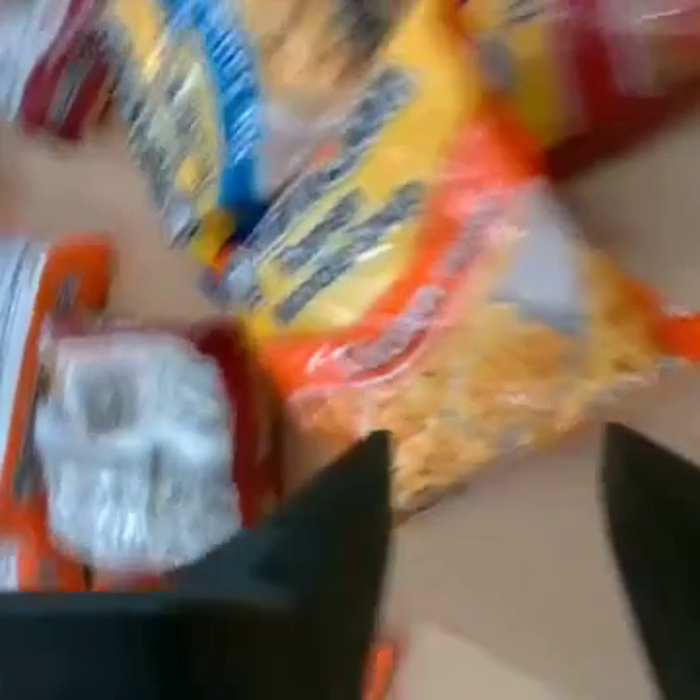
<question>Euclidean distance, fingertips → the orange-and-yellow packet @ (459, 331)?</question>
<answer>around 4.9 cm</answer>
